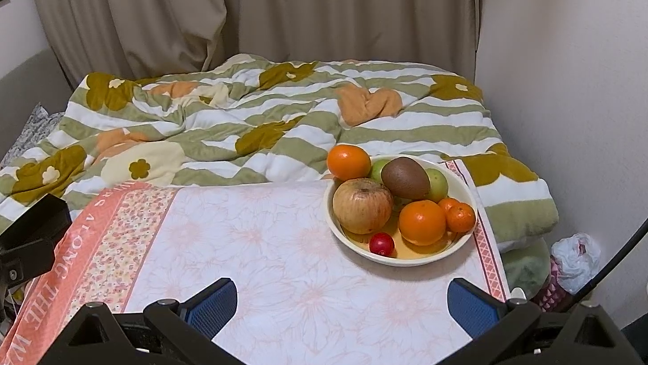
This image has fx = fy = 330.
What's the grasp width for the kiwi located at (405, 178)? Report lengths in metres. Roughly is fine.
That'd be about 0.06 metres.

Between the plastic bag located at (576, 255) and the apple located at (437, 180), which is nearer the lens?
Going with the apple.

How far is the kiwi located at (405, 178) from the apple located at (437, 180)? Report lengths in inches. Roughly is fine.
I'd say 2 inches.

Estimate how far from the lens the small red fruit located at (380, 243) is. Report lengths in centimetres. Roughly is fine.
Depth: 38 centimetres.

